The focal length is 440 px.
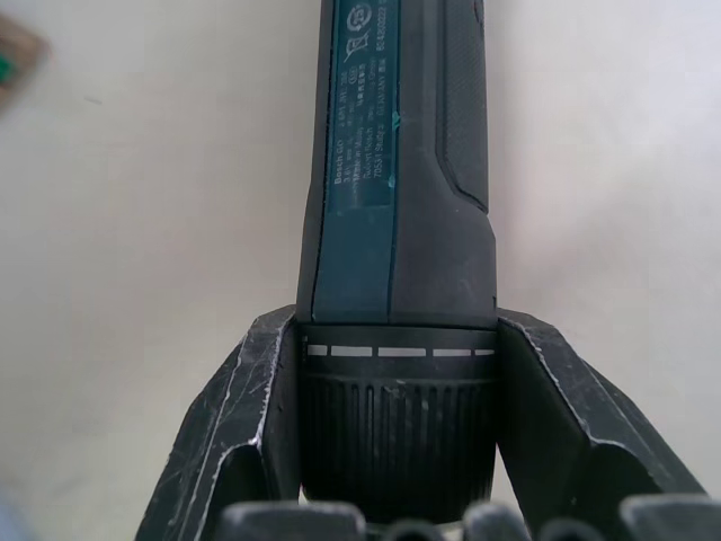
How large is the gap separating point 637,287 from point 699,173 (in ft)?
0.10

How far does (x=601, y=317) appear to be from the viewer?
103 millimetres

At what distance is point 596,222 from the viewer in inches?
4.19

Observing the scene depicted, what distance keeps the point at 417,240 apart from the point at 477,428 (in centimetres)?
3.4

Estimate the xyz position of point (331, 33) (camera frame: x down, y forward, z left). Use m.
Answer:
(-0.047, 0.088, 0.006)

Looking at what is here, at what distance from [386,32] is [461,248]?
0.04 meters

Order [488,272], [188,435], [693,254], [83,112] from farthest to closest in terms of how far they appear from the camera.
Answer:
[83,112] → [693,254] → [488,272] → [188,435]

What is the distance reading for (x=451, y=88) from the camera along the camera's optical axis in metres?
0.08

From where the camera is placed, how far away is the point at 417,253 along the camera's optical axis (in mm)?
76

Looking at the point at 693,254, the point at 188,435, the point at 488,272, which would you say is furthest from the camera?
the point at 693,254

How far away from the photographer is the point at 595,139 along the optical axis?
10.9 centimetres

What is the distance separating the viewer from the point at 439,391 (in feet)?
0.24

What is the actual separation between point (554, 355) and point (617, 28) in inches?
3.59

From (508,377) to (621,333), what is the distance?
0.135 feet

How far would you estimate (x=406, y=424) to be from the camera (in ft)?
0.24

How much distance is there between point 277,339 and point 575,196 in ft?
0.26

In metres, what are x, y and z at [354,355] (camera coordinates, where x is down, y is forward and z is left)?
(0.015, 0.075, 0.002)

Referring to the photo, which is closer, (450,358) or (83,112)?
(450,358)

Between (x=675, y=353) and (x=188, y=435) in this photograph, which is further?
(x=675, y=353)

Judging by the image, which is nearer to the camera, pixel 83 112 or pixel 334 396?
pixel 334 396

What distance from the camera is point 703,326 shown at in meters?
0.10

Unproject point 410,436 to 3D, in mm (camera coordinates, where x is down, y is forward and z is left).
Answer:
(27, 72, -8)

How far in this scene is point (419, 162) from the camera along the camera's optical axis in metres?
0.08
